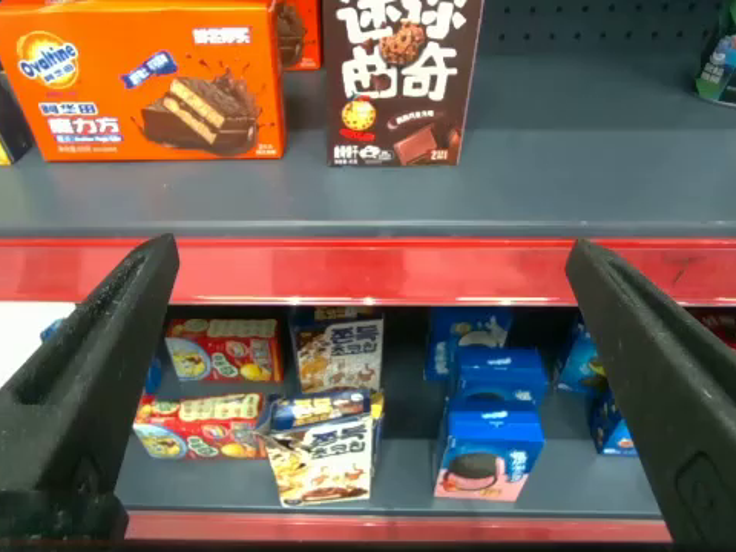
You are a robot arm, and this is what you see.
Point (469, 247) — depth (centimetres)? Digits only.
29.7
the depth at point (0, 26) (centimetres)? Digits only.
28.5
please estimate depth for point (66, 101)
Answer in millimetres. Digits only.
315
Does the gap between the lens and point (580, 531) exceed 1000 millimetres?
no
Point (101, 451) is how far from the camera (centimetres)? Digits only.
8.7
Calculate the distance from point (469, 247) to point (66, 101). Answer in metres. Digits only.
0.274
